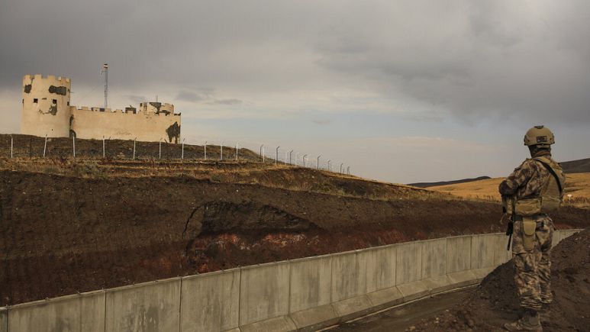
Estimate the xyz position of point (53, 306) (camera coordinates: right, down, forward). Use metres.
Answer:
(-4.52, 2.62, 9.59)

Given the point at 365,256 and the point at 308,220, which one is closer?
the point at 365,256

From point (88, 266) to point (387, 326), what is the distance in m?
11.3

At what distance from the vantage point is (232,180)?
32.9 m

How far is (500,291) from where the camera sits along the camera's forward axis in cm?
1108

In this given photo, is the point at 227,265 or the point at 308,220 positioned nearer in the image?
the point at 227,265

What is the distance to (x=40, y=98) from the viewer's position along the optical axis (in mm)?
53969

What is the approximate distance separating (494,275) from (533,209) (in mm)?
2965

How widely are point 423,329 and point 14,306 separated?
7.45 m

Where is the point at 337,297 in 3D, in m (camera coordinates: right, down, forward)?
(1.30, 4.01, 15.67)

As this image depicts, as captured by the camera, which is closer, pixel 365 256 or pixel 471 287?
pixel 365 256

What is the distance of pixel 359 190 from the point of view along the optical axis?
4616cm

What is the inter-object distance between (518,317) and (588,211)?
36.0m

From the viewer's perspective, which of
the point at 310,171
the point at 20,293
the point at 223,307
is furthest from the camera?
the point at 310,171

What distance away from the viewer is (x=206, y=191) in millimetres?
26781

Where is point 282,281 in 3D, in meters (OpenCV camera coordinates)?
(-0.33, 3.14, 14.00)

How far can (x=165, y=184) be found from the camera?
85.6 feet

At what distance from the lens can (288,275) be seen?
558 inches

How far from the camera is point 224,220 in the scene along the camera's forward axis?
2514 centimetres

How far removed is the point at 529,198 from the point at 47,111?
54276 mm

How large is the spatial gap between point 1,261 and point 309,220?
1471 centimetres

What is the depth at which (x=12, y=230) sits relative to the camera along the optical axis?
62.6 feet

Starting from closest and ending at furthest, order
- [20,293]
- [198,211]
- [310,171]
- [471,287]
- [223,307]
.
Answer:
[223,307] < [20,293] < [471,287] < [198,211] < [310,171]
